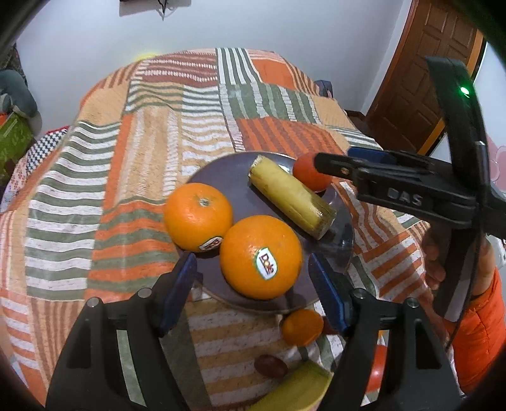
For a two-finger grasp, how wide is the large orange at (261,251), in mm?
61 millimetres
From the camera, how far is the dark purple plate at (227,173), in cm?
Somewhere near 23.0 centimetres.
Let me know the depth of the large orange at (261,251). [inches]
5.0 inches, roughly.
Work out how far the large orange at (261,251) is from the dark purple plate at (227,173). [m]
I'd say 0.129 metres.
